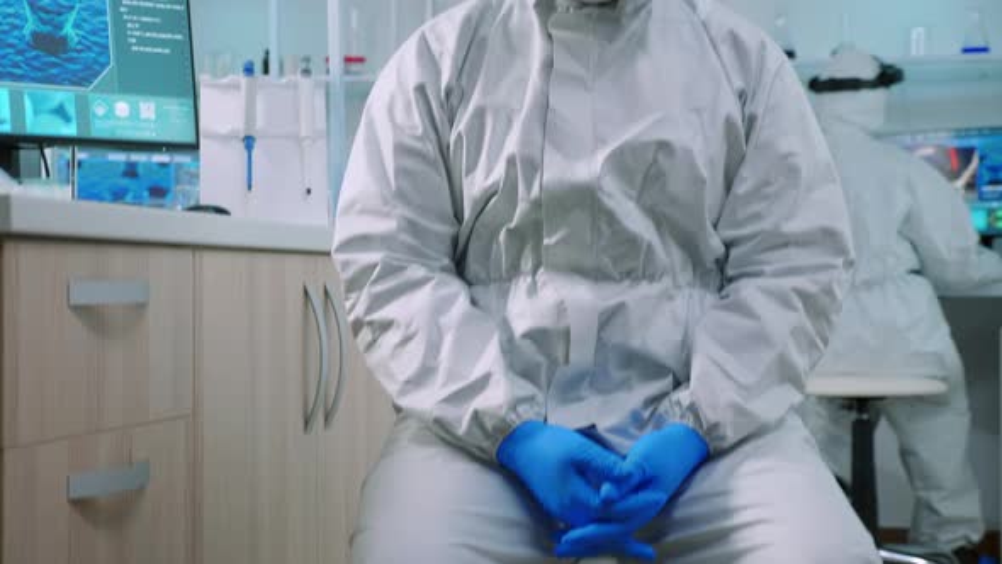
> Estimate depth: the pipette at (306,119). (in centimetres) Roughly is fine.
It's about 307cm away.
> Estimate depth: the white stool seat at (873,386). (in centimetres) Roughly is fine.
It's about 350cm away.
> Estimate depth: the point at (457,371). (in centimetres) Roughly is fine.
It's about 210cm away.
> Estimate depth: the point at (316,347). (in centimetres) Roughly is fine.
It's about 259cm away.
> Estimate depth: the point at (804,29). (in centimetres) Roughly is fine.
It's about 435cm away.
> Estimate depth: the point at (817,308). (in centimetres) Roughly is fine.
It's about 217cm away.
